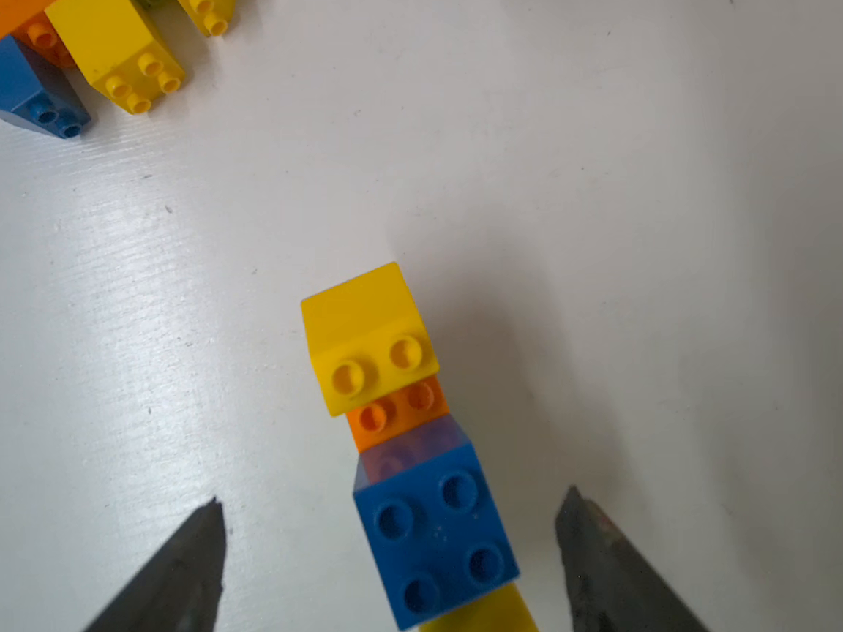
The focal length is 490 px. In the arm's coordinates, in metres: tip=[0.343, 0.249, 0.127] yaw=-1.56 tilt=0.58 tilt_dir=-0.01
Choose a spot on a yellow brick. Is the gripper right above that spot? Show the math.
Yellow brick: pixel (127, 64)
Spot straight below the gripper: (383, 490)
Offset right in the image ≈ -0.107 m
Offset up in the image ≈ 0.137 m
Image right, in the arm's axes = (cos(yaw), sin(yaw)) = (cos(-1.56), sin(-1.56)) = (0.011, -1.000)
Image up, in the arm's axes = (-sin(yaw), cos(yaw)) = (1.000, 0.011)
Move = offset right × image right + offset up × image up = -0.107 × (0.011, -1.000) + 0.137 × (1.000, 0.011) = (0.136, 0.109) m
Target = tip + move = (0.343, 0.249) + (0.136, 0.109) = (0.479, 0.358) m
Distance to move = √(0.136² + 0.109²) = 0.174 m
Lined up (within 0.02 m)? 0.174 ≥ 0.02, so no
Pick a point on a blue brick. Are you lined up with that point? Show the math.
Blue brick: pixel (429, 518)
Spot straight below the gripper: (383, 490)
Offset right in the image ≈ 0.012 m
Offset up in the image ≈ -0.006 m
Image right, in the arm's axes = (cos(yaw), sin(yaw)) = (cos(-1.56), sin(-1.56)) = (0.011, -1.000)
Image up, in the arm's axes = (-sin(yaw), cos(yaw)) = (1.000, 0.011)
Move = offset right × image right + offset up × image up = 0.012 × (0.011, -1.000) + (-0.006) × (1.000, 0.011) = (-0.006, -0.012) m
Target = tip + move = (0.343, 0.249) + (-0.006, -0.012) = (0.337, 0.237) m
Distance to move = √((-0.006)² + (-0.012)²) = 0.013 m
Lined up (within 0.02 m)? 0.013 < 0.02, so yes
